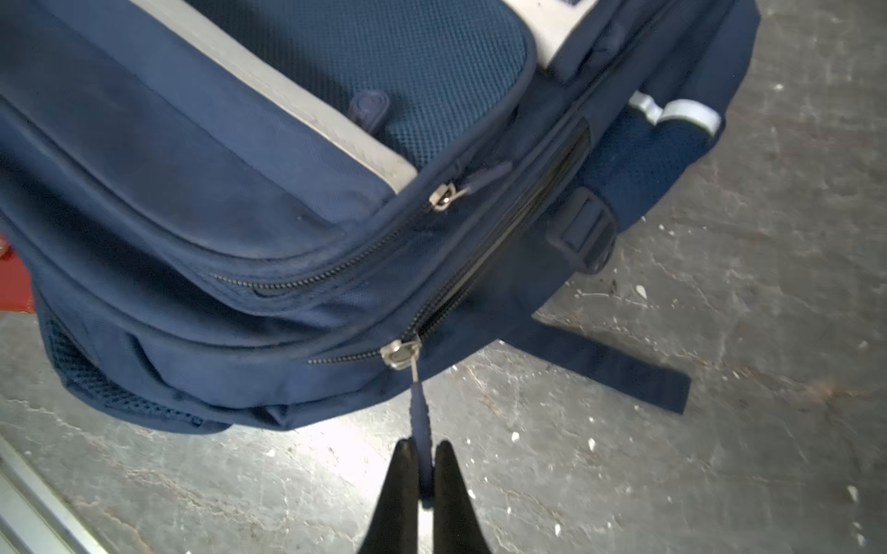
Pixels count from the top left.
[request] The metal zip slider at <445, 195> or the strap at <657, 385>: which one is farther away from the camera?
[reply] the strap
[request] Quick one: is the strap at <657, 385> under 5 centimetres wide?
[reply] yes
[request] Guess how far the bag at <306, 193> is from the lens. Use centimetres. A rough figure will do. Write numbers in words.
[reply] nine centimetres
